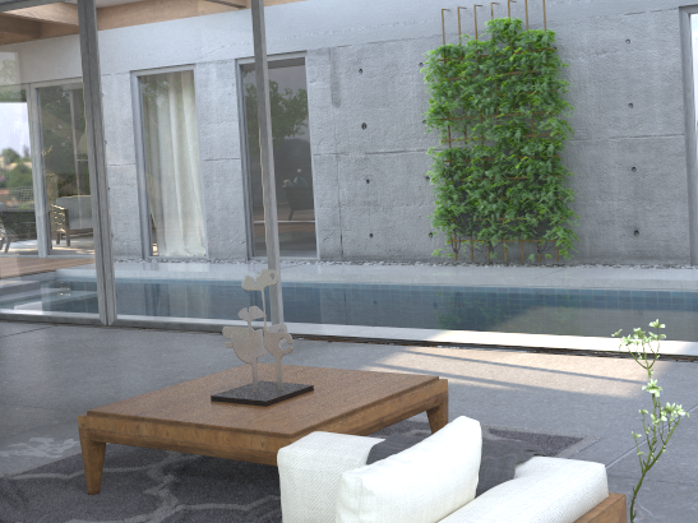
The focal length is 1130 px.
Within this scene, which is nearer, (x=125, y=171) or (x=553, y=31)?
(x=125, y=171)

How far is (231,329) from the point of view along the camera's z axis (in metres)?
4.83

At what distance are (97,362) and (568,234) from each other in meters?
5.25

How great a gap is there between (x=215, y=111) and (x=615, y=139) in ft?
14.4

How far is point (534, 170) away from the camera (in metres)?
11.3

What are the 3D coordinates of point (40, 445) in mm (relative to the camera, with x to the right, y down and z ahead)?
(-1477, 880, 5642)

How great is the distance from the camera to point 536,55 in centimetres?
1108

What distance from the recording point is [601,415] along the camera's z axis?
5392 millimetres

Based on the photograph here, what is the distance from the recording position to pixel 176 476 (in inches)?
191

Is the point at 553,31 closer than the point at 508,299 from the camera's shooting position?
No

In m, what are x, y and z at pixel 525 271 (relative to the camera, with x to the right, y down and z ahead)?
(1.74, 0.10, 11.14)

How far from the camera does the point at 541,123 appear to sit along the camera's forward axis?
1115 cm

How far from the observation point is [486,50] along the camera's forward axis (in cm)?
1148

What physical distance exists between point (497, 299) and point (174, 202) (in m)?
2.94

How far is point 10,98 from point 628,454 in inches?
274

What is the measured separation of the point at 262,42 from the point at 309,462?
541 centimetres

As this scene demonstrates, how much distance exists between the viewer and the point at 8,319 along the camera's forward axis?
10237 millimetres

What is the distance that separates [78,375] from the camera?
7.38 m

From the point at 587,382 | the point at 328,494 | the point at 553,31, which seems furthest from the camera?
the point at 553,31

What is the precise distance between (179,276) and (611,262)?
4.53 metres

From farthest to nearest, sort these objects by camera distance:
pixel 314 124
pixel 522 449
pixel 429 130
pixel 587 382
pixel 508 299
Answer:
1. pixel 314 124
2. pixel 429 130
3. pixel 508 299
4. pixel 587 382
5. pixel 522 449

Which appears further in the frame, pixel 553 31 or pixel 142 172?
pixel 553 31

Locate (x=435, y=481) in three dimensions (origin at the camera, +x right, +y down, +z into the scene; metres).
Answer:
(0.20, 0.49, 2.56)
